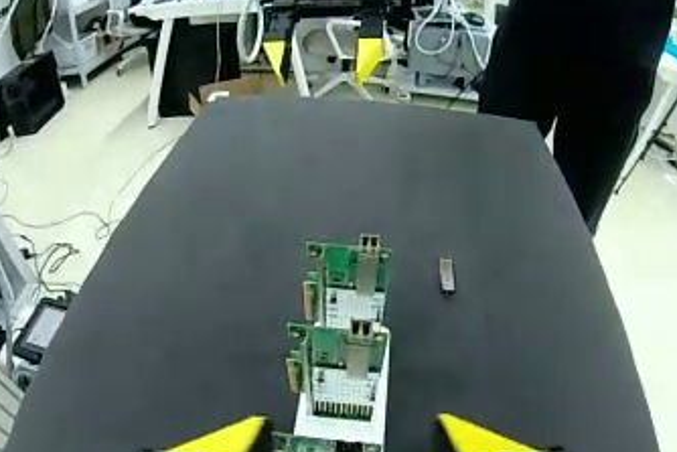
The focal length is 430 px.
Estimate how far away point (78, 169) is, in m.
1.997
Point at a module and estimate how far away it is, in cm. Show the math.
Position in the image: (343, 290)
Edges: (305, 281), (388, 281)
Apparent size = 388 − 305 = 83 px
Physical size ≈ 6.7 cm
Distance = focal length × physical size ÷ apparent size = 430 × 6.7 ÷ 83 = 34.7 cm
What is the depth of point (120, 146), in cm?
213.6
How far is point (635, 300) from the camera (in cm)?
153.3
